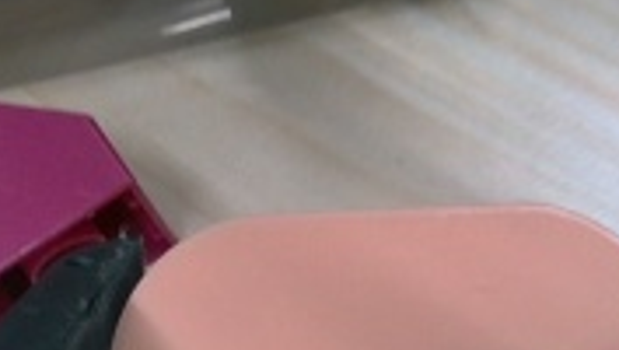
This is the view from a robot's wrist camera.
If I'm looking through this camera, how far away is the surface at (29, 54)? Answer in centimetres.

About 14.4 centimetres.

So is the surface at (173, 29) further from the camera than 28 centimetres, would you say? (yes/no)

no

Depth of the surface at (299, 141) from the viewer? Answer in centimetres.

That's 14.4 centimetres.

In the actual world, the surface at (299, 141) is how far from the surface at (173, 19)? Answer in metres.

Estimated: 0.034 metres.

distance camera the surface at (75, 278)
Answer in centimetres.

I'd say 8.1 centimetres.

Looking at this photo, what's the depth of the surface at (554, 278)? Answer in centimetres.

Around 7.3 centimetres.

